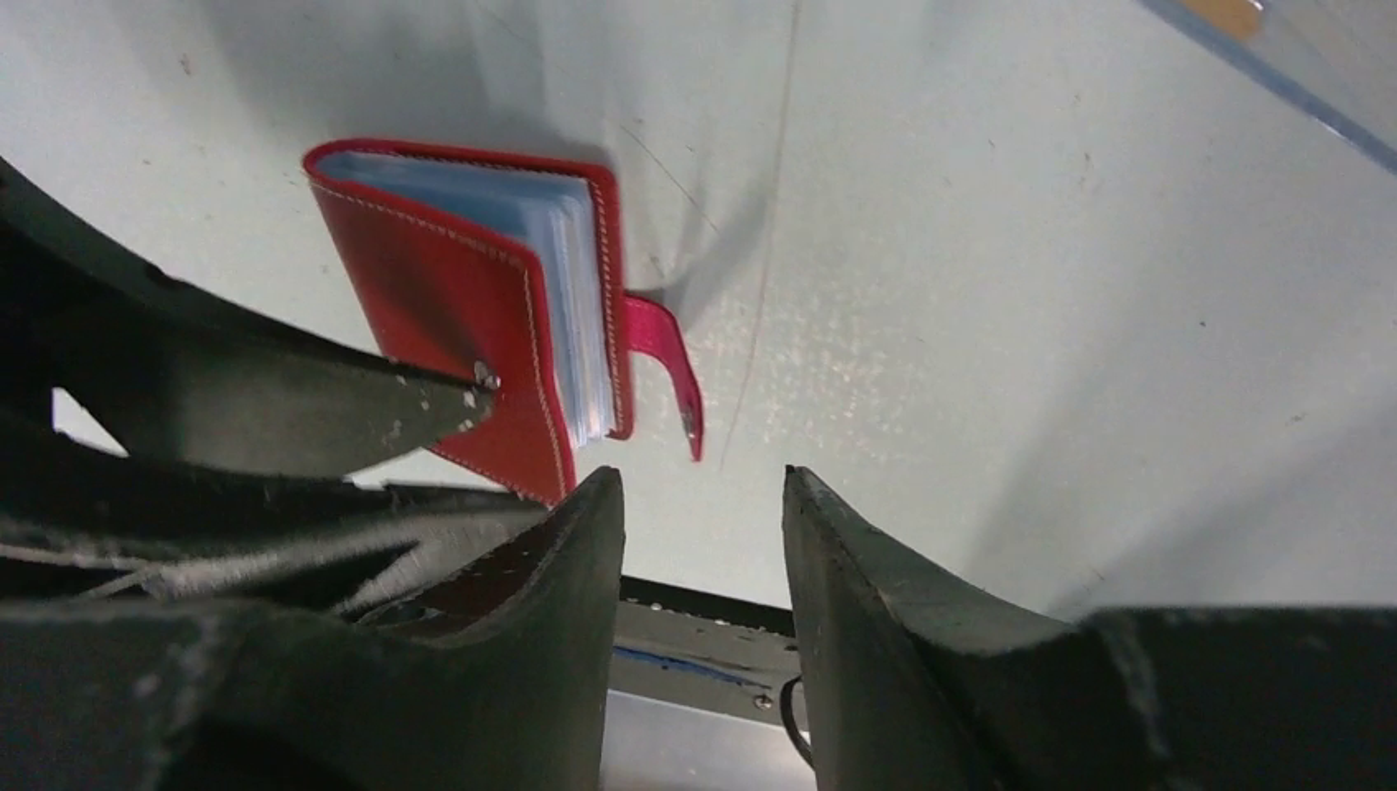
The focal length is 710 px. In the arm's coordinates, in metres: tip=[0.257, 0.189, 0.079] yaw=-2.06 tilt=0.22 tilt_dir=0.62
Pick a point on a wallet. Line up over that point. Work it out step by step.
Wallet: at (473, 231)
Spot straight below the gripper: (752, 289)
Offset right in the image ≈ -0.061 m
Offset up in the image ≈ 0.031 m
Image right, in the arm's axes = (cos(yaw), sin(yaw)) = (cos(-2.06), sin(-2.06)) = (-0.470, -0.883)
Image up, in the arm's axes = (-sin(yaw), cos(yaw)) = (0.883, -0.470)
Move = offset right * image right + offset up * image up = -0.061 * (-0.470, -0.883) + 0.031 * (0.883, -0.470) = (0.056, 0.039) m
Goal = tip + move = (0.257, 0.189) + (0.056, 0.039) = (0.313, 0.228) m
Distance to move = sqrt(0.056^2 + 0.039^2) = 0.068 m
Lined up before the move (within 0.02 m)? 0.068 >= 0.02, so no
